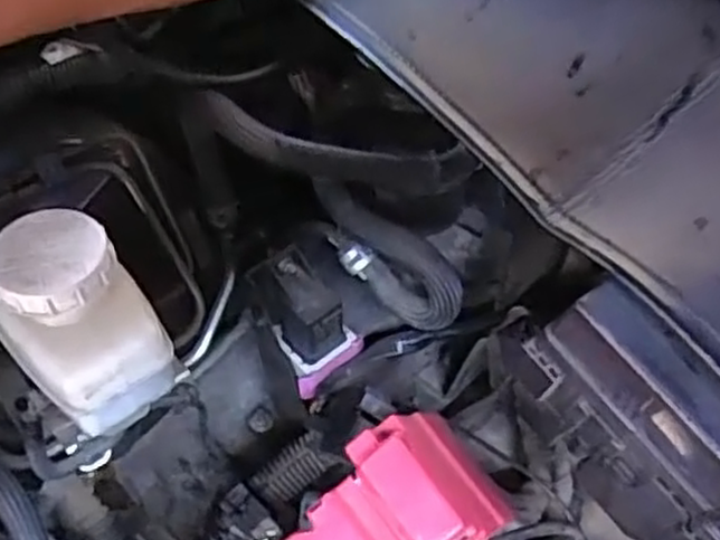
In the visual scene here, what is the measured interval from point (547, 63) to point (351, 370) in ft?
0.790

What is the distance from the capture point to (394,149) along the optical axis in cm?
52.1

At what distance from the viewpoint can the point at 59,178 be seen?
1.597 ft

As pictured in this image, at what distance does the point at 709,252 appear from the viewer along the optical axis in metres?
0.394

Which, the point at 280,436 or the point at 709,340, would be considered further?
the point at 280,436

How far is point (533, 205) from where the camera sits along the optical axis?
42.0 cm

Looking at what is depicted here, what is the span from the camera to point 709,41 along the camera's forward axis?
0.442 m

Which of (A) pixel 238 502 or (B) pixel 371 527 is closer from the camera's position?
(B) pixel 371 527

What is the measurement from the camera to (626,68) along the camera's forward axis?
44.6 cm

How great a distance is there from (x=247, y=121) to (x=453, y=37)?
0.125 metres

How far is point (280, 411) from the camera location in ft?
2.160

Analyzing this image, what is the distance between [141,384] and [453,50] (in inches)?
9.59

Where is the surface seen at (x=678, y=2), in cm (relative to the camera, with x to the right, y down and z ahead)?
(17.1, -14.3, 45.3)

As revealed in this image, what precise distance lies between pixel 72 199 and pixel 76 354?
0.458ft

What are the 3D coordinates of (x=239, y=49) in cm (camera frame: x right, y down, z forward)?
(-8.3, -15.3, 59.2)

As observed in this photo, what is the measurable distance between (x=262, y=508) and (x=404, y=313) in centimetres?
15.9

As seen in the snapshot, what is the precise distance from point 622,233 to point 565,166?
0.162 ft

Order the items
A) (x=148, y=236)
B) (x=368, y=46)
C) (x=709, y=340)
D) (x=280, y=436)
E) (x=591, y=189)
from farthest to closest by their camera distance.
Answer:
(x=280, y=436) → (x=148, y=236) → (x=368, y=46) → (x=591, y=189) → (x=709, y=340)

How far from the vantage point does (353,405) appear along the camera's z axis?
0.505 metres

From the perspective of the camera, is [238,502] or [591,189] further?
[238,502]

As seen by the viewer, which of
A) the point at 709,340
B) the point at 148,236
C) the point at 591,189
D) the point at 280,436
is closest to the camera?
the point at 709,340

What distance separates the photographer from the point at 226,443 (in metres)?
0.650

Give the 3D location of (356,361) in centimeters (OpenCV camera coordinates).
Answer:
(-0.3, 6.4, 57.8)
